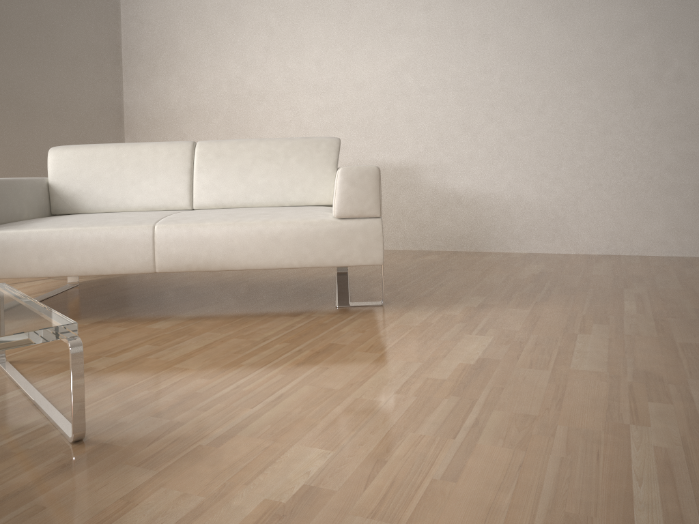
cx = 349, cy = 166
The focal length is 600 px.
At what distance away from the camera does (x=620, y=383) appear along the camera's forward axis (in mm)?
1503

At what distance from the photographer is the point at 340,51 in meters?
4.33

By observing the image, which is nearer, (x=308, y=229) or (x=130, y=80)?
(x=308, y=229)

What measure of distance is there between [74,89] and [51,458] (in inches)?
159

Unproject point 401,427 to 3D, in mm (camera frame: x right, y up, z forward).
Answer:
(111, -564, 1292)

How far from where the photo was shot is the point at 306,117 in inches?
175

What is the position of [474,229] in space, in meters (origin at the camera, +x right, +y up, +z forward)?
(0.82, -0.42, 3.94)

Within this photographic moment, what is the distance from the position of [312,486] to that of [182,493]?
23 cm

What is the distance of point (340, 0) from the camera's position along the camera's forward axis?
4.33 m

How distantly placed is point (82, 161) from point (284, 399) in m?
1.97

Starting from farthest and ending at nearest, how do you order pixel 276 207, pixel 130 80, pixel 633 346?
pixel 130 80
pixel 276 207
pixel 633 346

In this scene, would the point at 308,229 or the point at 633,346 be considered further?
the point at 308,229

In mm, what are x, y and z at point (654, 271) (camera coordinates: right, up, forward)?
(1532, -530, 3005)

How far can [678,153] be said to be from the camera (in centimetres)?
345

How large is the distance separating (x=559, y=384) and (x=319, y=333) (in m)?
0.84

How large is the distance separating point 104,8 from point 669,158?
4409mm

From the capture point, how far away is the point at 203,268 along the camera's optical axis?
90.9 inches

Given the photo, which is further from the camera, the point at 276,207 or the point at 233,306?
the point at 276,207

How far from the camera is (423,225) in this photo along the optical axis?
4.09m

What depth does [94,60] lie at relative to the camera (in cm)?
491

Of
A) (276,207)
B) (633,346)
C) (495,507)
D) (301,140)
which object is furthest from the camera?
(301,140)

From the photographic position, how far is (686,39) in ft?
11.3

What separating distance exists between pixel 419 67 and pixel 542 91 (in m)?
0.83
